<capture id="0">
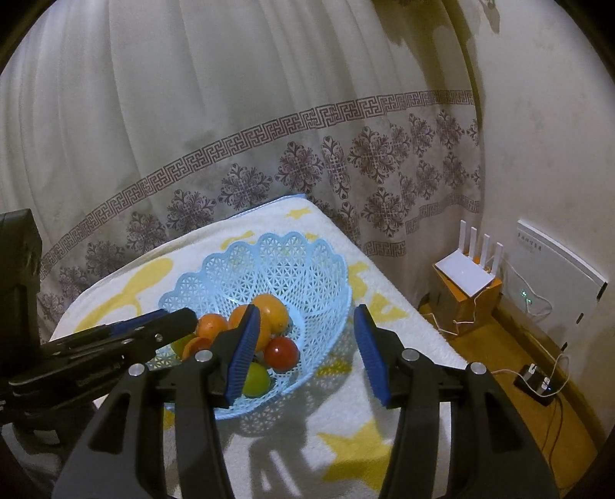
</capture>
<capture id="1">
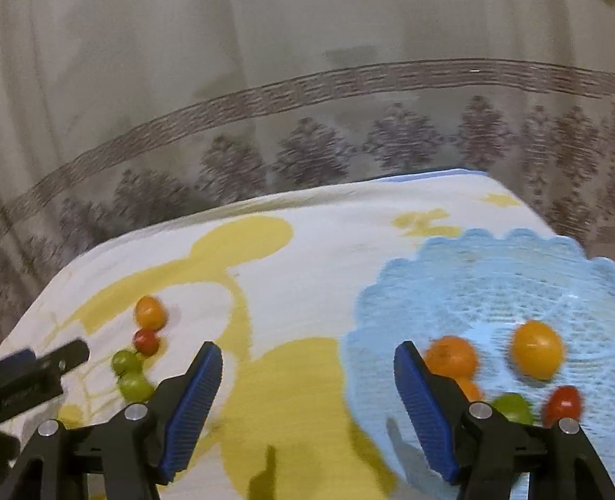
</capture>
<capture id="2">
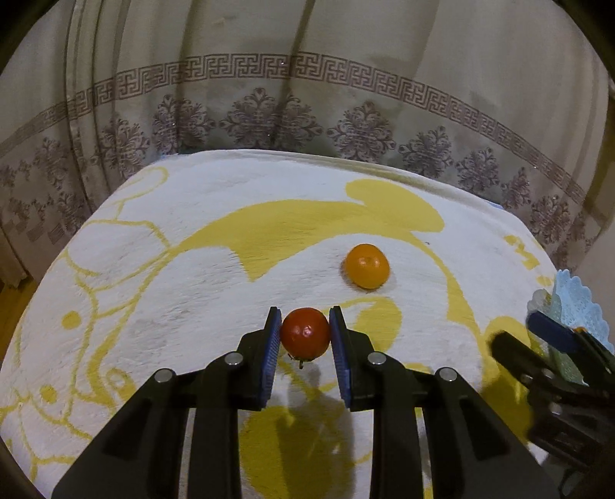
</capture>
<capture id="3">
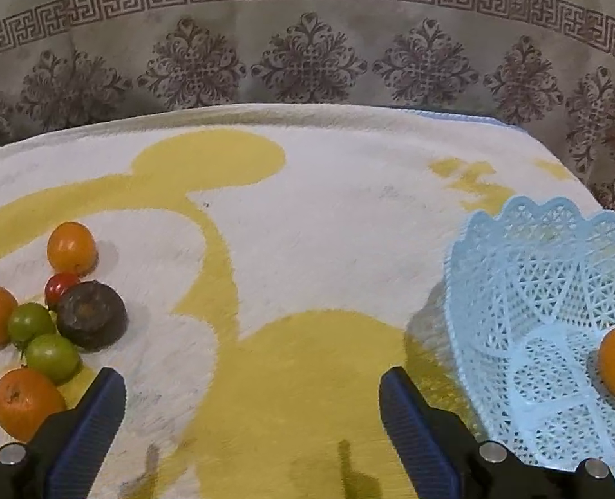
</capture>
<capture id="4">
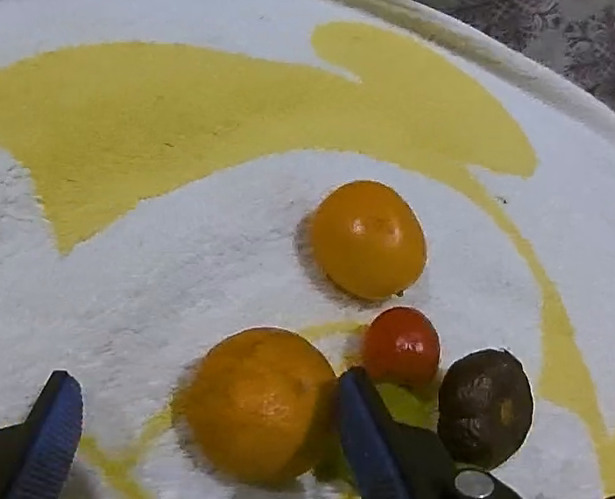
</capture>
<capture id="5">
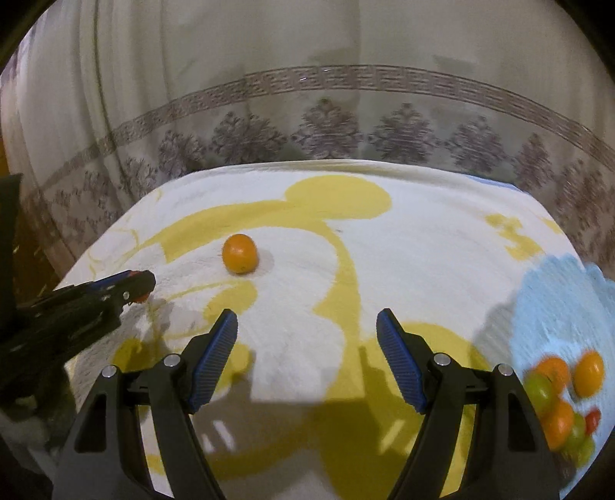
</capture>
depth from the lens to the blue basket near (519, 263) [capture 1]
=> Approx. 22.3 centimetres
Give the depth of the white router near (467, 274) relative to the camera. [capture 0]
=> Approx. 73.0 centimetres
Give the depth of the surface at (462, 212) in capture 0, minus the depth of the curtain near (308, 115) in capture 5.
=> 37.1 centimetres
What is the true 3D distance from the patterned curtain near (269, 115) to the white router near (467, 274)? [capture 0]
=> Approx. 83.8 centimetres
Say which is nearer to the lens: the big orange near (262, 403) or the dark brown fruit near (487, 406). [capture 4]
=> The big orange
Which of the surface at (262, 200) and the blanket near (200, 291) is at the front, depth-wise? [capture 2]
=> The blanket near (200, 291)
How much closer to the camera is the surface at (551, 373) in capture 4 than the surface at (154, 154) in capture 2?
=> 15.2 centimetres
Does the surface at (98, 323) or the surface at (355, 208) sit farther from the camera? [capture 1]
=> The surface at (355, 208)
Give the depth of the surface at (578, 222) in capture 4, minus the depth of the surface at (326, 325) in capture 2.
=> 17.0 centimetres
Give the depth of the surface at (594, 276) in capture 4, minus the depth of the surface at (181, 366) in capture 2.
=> 13.4 centimetres
